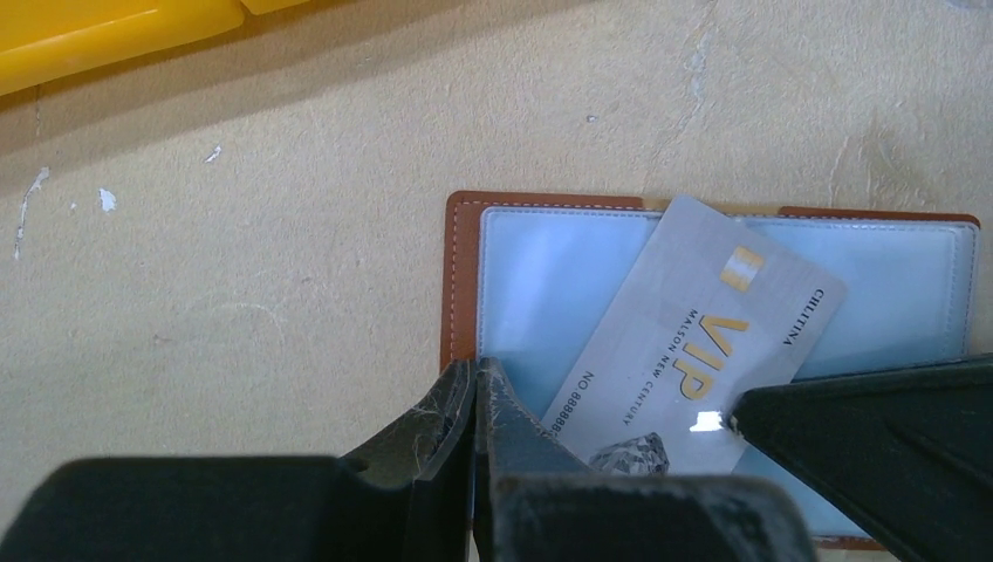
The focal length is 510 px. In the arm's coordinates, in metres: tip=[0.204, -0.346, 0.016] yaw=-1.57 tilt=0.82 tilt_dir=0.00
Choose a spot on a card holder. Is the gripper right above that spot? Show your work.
Card holder: at (556, 252)
Spot straight below the gripper: (478, 365)
Offset right in the picture ~ 0.024 m
Offset up in the picture ~ 0.035 m
Picture right, in the arm's axes = (cos(yaw), sin(yaw)) = (cos(-1.57), sin(-1.57)) = (0.001, -1.000)
Picture up, in the arm's axes = (-sin(yaw), cos(yaw)) = (1.000, 0.001)
Move = offset right * picture right + offset up * picture up = 0.024 * (0.001, -1.000) + 0.035 * (1.000, 0.001) = (0.035, -0.024) m
New position = tip + move = (0.204, -0.346) + (0.035, -0.024) = (0.239, -0.370) m
Length of the move = sqrt(0.035**2 + (-0.024)**2) = 0.042 m
Lined up (within 0.02 m)? 0.042 >= 0.02, so no
